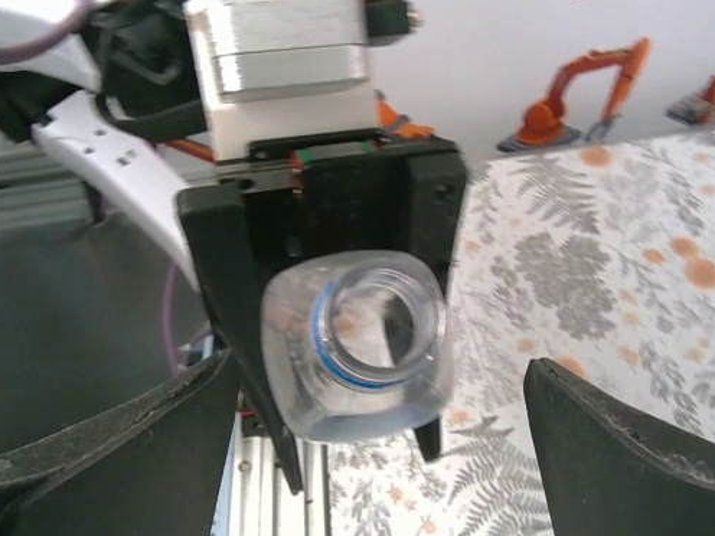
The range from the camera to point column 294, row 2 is one hundred fifty-one millimetres.
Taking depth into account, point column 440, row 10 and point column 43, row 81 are four hundred twenty-seven millimetres apart.
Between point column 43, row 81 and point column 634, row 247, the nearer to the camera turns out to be point column 43, row 81.
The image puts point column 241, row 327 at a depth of two hundred six millimetres.
